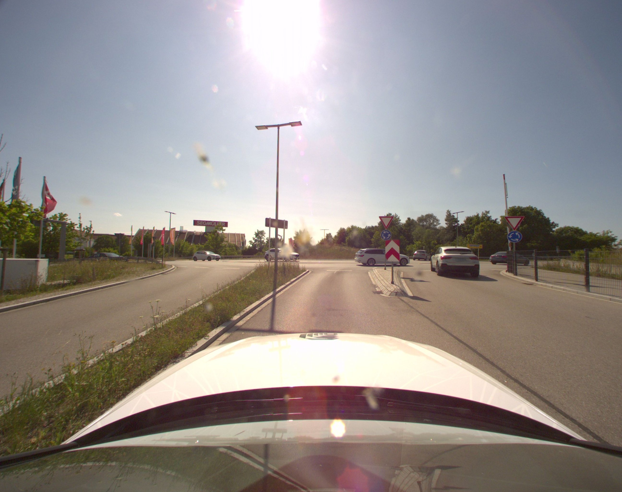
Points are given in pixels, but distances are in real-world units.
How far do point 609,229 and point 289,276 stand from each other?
249 feet

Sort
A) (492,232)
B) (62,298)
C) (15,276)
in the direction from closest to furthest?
(62,298) < (15,276) < (492,232)

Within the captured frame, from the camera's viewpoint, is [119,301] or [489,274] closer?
[119,301]

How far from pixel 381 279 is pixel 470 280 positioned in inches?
168

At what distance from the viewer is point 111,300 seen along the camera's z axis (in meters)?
6.73

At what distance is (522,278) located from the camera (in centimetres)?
1056

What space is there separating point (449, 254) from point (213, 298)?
36.1 ft

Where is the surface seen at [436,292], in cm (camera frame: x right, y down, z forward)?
(395, 153, 758)

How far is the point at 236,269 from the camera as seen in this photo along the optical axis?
15.4 metres

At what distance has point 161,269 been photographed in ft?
54.1

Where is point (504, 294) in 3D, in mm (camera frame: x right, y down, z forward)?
(5709, 1495, 7014)

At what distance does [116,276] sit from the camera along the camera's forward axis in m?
12.8

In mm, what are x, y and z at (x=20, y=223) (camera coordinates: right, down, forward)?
(-10814, -764, 8541)

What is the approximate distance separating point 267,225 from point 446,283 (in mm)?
9374

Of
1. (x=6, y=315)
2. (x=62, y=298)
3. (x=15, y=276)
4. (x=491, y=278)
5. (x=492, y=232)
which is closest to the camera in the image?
(x=6, y=315)

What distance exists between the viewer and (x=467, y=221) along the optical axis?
2528 inches

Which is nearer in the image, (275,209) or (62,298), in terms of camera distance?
(62,298)

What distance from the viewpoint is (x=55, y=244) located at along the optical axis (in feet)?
152

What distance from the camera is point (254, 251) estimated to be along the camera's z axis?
7085cm

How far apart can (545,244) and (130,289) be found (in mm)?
70852

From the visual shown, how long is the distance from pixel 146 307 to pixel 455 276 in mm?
12780

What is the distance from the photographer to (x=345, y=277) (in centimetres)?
1158
